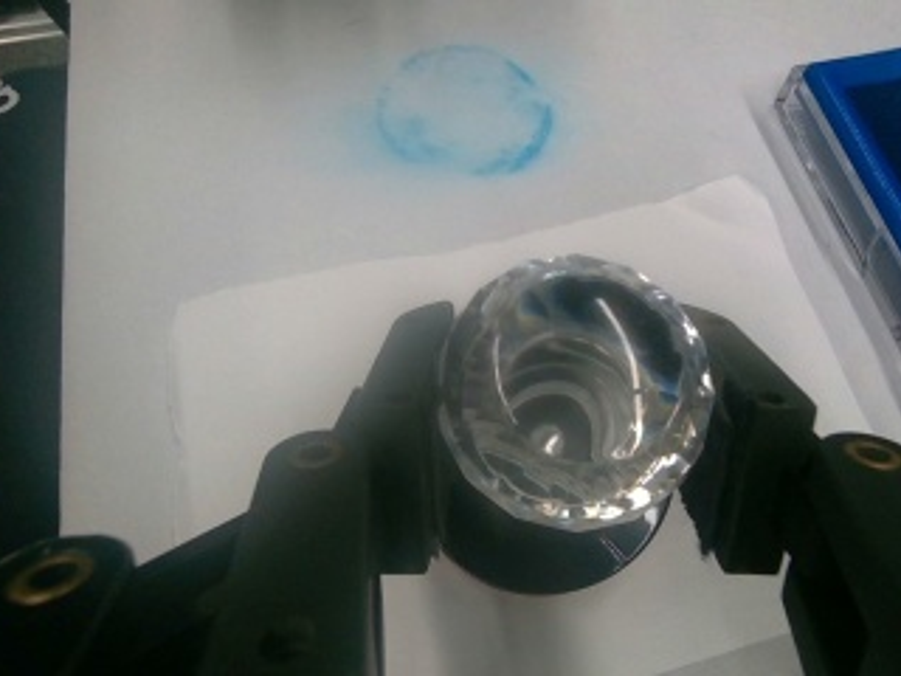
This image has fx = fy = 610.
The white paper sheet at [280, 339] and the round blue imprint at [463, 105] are 8.1 centimeters apart.
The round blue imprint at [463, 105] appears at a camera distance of 17.0 centimeters.
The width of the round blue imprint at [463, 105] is 4.8 centimeters.
